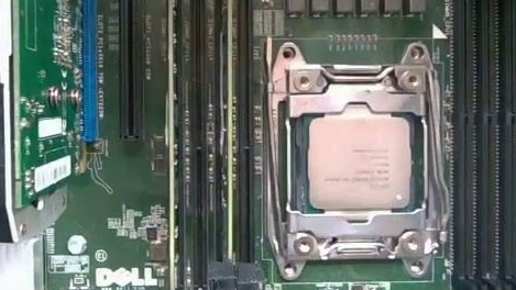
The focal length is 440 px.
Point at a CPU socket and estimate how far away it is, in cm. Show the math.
Position in the image: (358, 191)
Edges: (357, 66), (357, 258)
Apparent size = 258 - 66 = 192 px
Physical size: about 8.2 cm
Distance from the camera = focal length * physical size / apparent size = 440 * 8.2 / 192 = 18.8 cm
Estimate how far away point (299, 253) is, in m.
0.185
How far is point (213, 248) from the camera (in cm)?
18.7
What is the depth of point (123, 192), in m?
0.190
